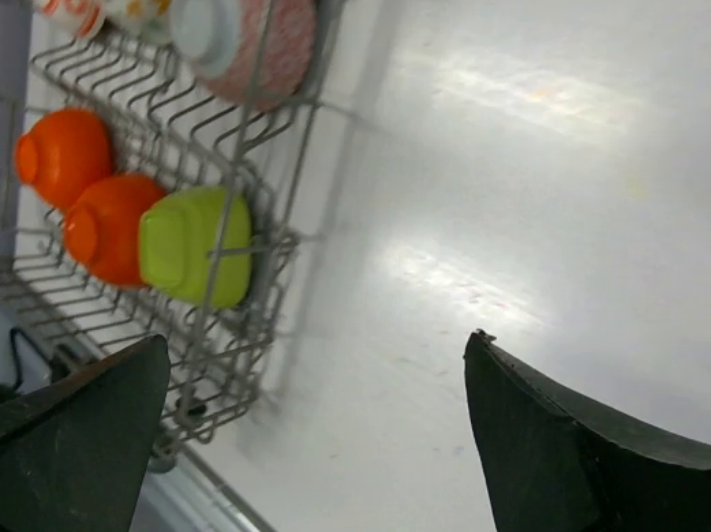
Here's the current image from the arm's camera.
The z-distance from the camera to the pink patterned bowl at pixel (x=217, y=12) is 0.339 metres.
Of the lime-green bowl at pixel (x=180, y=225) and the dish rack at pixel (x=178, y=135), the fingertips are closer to the lime-green bowl.
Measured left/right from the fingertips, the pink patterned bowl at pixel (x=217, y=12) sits 0.070 metres to the left.
